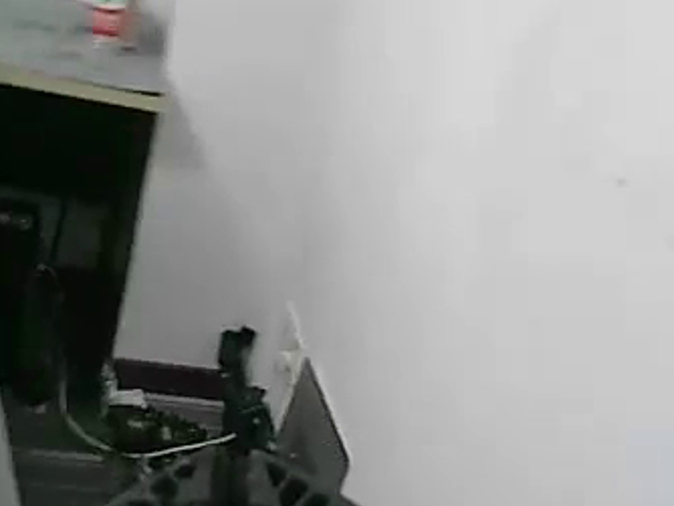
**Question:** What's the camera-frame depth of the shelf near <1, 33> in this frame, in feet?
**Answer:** Looks like 4.4 feet.

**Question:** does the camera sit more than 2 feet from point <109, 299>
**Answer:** Yes.

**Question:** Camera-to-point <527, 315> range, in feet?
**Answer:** I'd estimate 2.9 feet.

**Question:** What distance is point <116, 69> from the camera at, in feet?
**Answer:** It's roughly 4.5 feet from the lens.

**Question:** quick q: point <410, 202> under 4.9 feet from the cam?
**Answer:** Yes.

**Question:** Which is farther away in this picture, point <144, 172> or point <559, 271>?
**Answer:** That would be point <144, 172>.

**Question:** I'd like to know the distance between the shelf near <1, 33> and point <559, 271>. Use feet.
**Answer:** Just about 3.0 feet.

